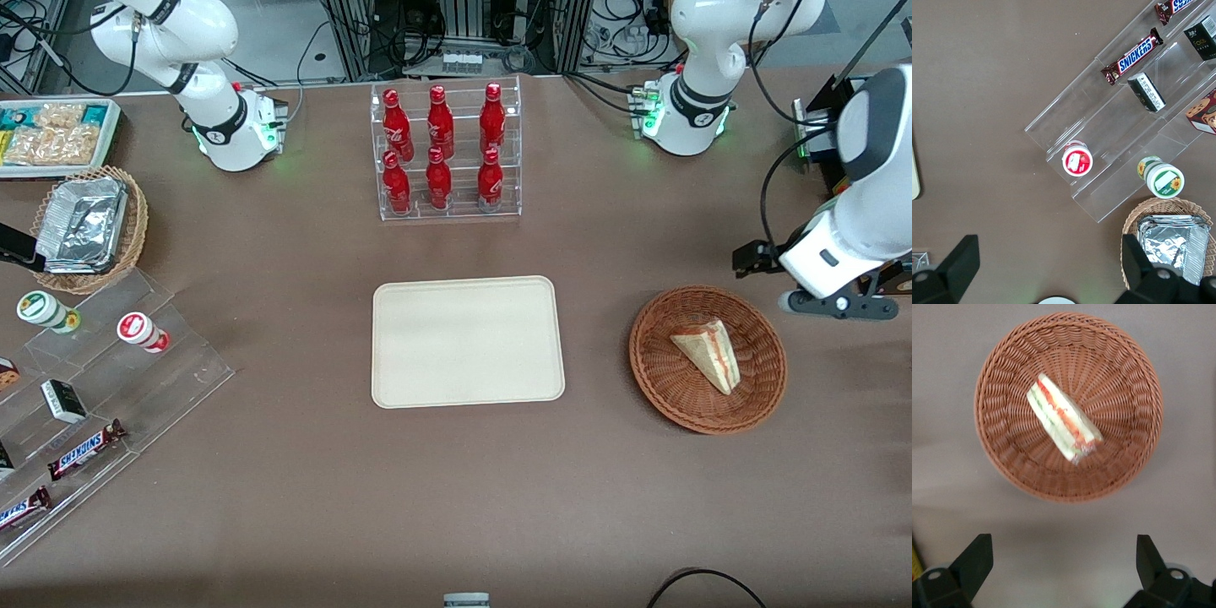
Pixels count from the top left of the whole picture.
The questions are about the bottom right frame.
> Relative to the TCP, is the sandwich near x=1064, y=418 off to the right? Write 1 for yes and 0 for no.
0
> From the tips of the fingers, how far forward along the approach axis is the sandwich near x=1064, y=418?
around 191 mm
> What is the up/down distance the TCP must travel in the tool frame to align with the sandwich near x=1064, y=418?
78 mm up
